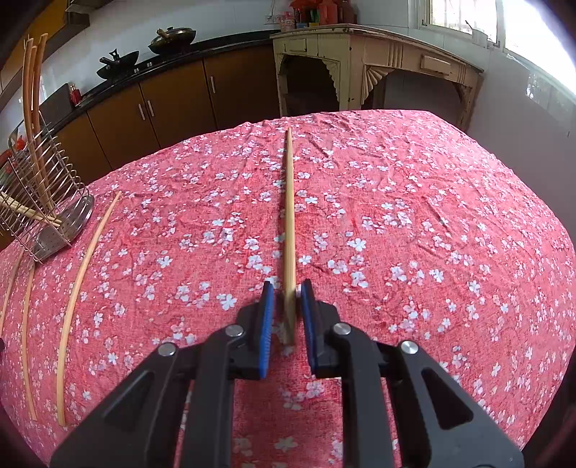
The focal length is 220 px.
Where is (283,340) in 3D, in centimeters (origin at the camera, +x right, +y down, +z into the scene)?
(-0.2, 5.7, 11.0)

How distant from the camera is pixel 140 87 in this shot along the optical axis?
79.2cm

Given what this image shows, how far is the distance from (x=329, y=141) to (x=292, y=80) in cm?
107.9

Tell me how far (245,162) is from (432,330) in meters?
0.224

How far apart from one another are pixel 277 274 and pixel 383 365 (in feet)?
0.287

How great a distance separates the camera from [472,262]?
129 mm

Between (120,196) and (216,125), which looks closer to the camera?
(120,196)

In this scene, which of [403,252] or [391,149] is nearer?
[403,252]

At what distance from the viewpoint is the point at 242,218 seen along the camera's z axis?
172 millimetres

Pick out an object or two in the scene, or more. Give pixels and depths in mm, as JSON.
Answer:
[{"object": "cream side table", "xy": [378, 54], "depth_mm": 429}]

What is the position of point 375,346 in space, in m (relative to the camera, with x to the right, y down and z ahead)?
(0.033, 0.041, 0.070)

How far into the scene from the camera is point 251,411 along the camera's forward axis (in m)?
0.085

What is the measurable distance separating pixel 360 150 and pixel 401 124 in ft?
0.497

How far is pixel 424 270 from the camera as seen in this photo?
13.1cm

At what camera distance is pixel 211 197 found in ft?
0.631

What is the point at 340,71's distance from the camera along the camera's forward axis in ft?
1.636

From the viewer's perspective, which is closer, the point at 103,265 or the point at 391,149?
the point at 103,265

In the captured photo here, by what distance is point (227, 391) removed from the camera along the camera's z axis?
51 mm
